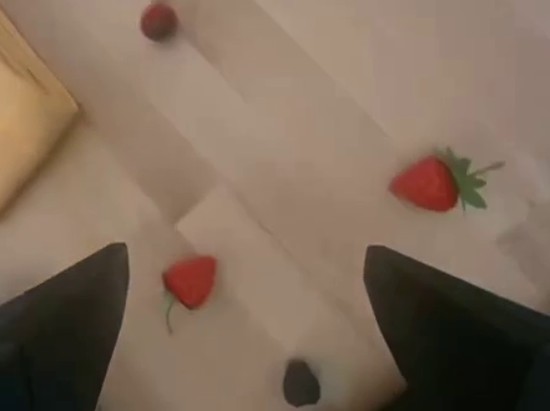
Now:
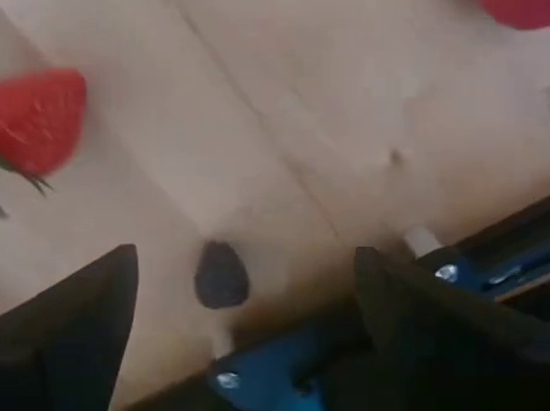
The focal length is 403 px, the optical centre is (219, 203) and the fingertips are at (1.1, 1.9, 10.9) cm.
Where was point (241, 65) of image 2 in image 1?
[295, 247]
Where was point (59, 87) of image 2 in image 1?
[202, 264]
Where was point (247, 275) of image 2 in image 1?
[317, 381]
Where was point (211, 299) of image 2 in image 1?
[294, 399]
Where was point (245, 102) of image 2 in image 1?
[300, 267]
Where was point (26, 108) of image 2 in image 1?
[188, 273]
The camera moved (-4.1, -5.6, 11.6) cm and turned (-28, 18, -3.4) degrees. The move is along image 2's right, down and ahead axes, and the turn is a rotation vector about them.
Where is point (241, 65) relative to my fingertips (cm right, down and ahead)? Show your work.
In image 1: (295, 247)
Lens distortion: small
With the camera's turn undone = (295, 247) rotated by (28, -18, 3.4) degrees = (169, 42)
Disparity in x = 169 - 241 = -72 px
Pixels from centre = 169 - 219 = -50 px
Depth = (focal length * move right - pixels from centre * move ahead) / disparity = (403 * (-4.1) - (-50) * 11.6) / (-72) = (-1652.3 - (-580)) / (-72) = -1072.3 / (-72) = 14.9 cm
Right of the camera = (x - centre x) * depth / focal length = (241 - 219) * 14.9 / 403 = 0.8 cm
Down from the camera = (y - centre y) * depth / focal length = (65 - 203) * 14.9 / 403 = -5.1 cm
From the fingertips = (right, down, depth) - fingertips = (0.8, -5.1, 14.9) - (1.1, 1.9, 10.9) = (-0.3, -7.0, 4.0) cm
Between the fingers? no
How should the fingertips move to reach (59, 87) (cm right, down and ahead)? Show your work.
In image 1: (202, 264)
Lens distortion: small
With the camera's turn undone = (202, 264) rotated by (28, -18, 3.4) degrees = (64, 51)
Disparity in y = 51 - 87 = -36 px
Pixels from centre = 51 - 203 = -152 px
Depth = (focal length * move down - pixels from centre * move ahead) / disparity = (403 * (-5.6) - (-152) * 11.6) / (-36) = (-2256.8 - (-1763.2)) / (-36) = -493.6 / (-36) = 13.7 cm
Right of the camera = (x - centre x) * depth / focal length = (59 - 219) * 13.7 / 403 = -5.4 cm
Down from the camera = (y - centre y) * depth / focal length = (87 - 203) * 13.7 / 403 = -3.9 cm
From the fingertips = (right, down, depth) - fingertips = (-5.4, -3.9, 13.7) - (1.1, 1.9, 10.9) = (-6.5, -5.8, 2.8) cm
Between the fingers? no
